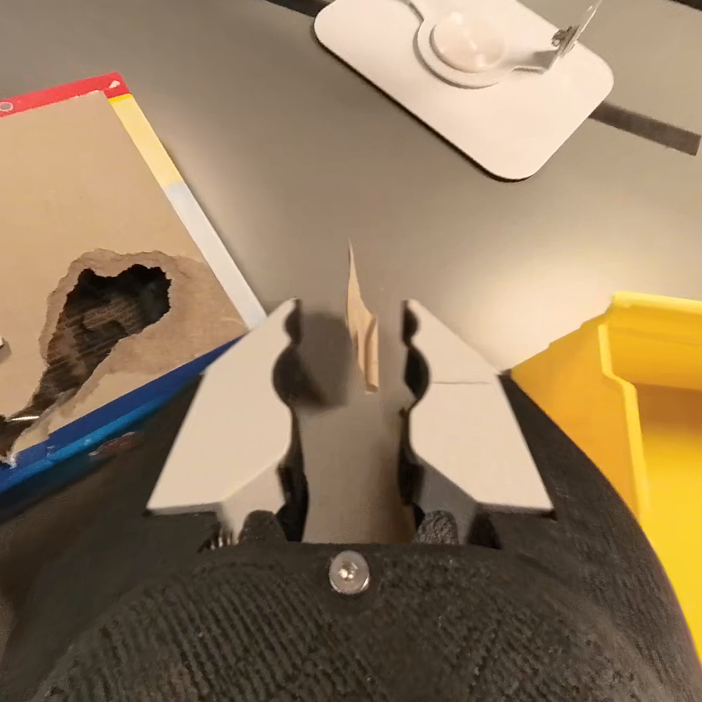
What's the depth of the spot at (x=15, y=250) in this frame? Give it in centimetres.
17.2 cm or so.
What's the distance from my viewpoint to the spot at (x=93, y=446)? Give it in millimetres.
165 mm from the camera.
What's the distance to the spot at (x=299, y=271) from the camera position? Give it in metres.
I'd say 0.232 m.
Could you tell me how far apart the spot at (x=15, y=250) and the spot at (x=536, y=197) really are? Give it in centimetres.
That's roughly 32.9 cm.
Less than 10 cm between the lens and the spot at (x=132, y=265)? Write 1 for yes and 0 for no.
0
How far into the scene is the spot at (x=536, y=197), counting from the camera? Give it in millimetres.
Maybe 256 mm.
